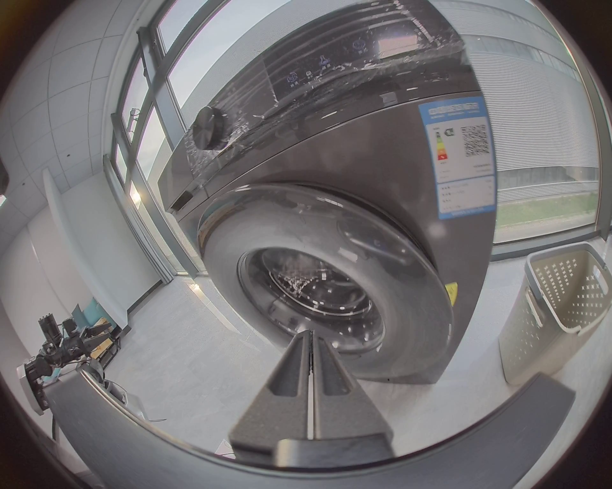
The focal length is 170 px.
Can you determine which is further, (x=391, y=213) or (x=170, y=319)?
(x=170, y=319)

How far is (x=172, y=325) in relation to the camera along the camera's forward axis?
128.5cm

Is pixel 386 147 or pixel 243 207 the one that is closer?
pixel 386 147

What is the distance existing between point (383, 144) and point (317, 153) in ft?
0.213

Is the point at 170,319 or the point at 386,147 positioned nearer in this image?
the point at 386,147

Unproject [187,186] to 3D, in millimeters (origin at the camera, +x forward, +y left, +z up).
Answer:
(249, 213, 104)

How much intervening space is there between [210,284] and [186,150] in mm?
1953

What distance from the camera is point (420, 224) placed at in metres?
0.152

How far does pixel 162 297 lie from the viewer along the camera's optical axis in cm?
208.4

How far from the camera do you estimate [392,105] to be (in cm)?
10.5

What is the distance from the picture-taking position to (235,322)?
3.426 ft

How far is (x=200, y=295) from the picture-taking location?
1644 millimetres

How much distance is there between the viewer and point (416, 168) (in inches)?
4.98

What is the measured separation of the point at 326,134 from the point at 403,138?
0.233ft

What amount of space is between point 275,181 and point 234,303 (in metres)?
0.334

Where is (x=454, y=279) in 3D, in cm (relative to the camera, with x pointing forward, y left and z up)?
(16.5, -18.8, -4.6)

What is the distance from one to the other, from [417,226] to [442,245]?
0.131ft

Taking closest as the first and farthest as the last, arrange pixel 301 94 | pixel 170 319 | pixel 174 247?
pixel 301 94
pixel 170 319
pixel 174 247

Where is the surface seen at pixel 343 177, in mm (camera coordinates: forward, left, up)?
(159, -38, 68)

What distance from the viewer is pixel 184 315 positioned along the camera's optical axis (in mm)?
1378

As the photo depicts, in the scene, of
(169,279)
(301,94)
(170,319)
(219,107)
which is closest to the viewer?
(301,94)

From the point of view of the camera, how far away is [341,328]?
381mm
